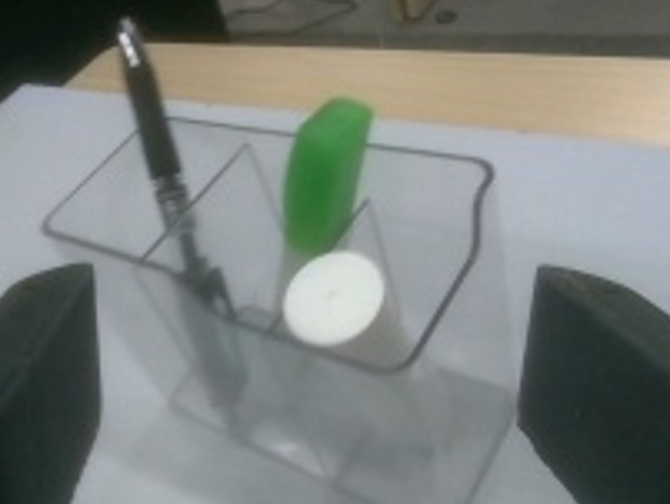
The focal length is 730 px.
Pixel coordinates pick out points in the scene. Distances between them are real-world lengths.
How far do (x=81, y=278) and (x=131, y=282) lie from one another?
4.95 inches

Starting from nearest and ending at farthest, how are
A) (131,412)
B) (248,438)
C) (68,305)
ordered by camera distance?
1. (68,305)
2. (248,438)
3. (131,412)

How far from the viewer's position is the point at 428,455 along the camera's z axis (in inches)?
7.91

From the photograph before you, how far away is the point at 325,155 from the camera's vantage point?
19.2cm

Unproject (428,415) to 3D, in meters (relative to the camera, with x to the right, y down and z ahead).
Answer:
(0.023, 0.042, 0.190)

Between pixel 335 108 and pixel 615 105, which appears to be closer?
pixel 335 108

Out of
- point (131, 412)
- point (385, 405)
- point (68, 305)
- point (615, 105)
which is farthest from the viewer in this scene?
point (615, 105)

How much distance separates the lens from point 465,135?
372mm

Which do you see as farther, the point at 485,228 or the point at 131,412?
the point at 131,412

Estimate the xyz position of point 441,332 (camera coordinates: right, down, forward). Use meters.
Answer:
(0.025, 0.020, 0.181)

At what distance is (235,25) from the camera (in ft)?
6.686

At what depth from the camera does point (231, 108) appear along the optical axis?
450 millimetres

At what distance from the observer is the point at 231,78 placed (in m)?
0.516

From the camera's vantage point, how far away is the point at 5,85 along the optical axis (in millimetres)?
1276

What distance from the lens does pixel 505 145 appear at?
0.358 m

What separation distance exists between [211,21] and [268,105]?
105.5 centimetres

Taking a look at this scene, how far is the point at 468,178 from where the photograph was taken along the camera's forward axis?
198 mm

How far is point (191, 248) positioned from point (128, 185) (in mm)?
40

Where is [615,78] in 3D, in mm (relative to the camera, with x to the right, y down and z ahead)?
(149, -93, 413)

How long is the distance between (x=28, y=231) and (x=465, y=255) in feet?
0.945

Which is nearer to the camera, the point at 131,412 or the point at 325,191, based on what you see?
the point at 325,191

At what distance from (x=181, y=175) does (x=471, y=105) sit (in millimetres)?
226

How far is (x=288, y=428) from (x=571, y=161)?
0.187m
